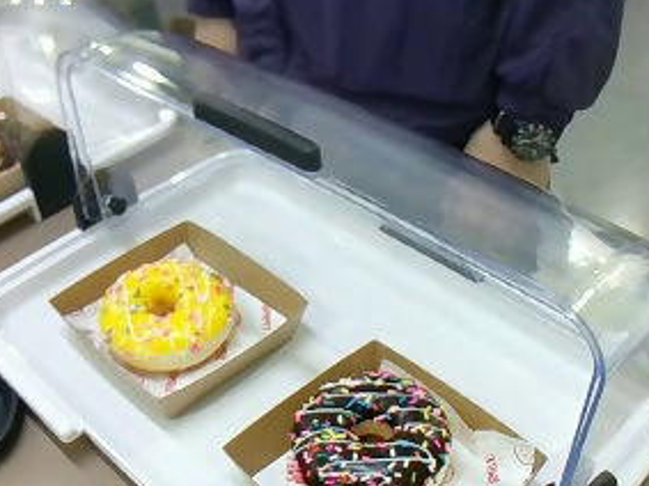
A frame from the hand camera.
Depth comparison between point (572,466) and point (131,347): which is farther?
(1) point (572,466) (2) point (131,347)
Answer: (2) point (131,347)
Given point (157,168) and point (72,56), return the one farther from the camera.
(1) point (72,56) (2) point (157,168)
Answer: (2) point (157,168)
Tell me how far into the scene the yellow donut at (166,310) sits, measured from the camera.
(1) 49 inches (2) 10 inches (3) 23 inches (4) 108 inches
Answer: (3) 23 inches
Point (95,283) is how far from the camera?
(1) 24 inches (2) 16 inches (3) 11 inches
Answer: (1) 24 inches
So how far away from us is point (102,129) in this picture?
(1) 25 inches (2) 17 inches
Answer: (1) 25 inches
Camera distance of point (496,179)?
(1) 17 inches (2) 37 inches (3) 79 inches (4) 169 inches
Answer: (1) 17 inches
